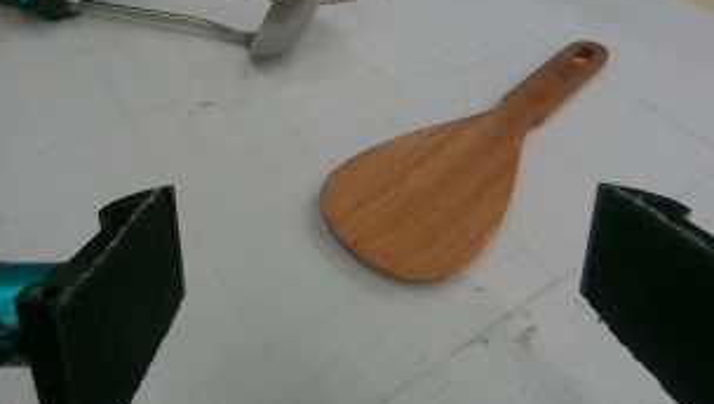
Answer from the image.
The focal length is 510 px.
[INFO] depth of the flat orange-brown wooden rice paddle at (x=447, y=186) (inches): 9.4
[INFO] distance from camera to the spot at (x=703, y=278) (inches): 2.9
[INFO] distance camera to the spot at (x=62, y=402) (inches): 2.4
[INFO] foreground pick, the spot at (x=379, y=27) vs the spot at (x=55, y=275): spot at (x=55, y=275)
[INFO] far object the spot at (x=212, y=90) vs the spot at (x=304, y=189): spot at (x=212, y=90)
